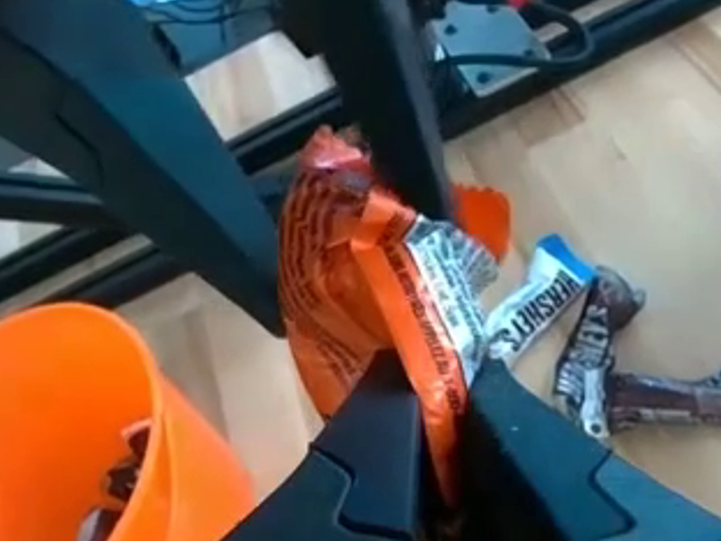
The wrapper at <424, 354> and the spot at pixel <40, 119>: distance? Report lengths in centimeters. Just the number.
6.7
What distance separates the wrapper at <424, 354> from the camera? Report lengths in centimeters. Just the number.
9.6
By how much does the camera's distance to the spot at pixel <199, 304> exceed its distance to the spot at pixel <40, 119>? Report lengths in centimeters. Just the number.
35.9
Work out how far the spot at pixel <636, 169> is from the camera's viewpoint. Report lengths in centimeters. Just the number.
40.8
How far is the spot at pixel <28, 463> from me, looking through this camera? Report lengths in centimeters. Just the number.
38.3
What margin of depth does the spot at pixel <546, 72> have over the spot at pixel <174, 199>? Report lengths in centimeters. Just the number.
32.9
